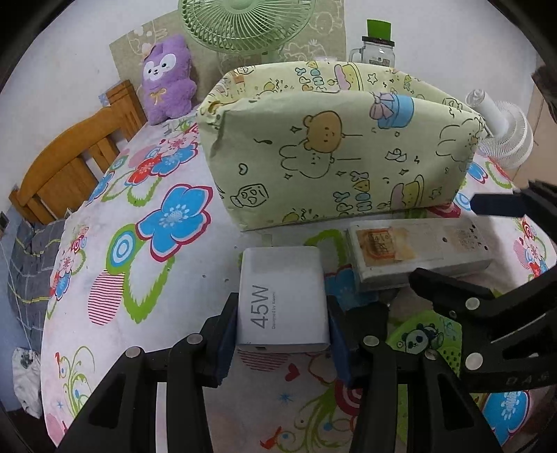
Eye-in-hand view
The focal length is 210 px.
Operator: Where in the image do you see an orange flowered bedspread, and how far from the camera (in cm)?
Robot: Not found.
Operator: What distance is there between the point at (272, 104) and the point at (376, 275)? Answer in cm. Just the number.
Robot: 10.4
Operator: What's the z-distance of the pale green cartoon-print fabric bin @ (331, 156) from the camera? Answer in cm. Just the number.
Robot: 10.9
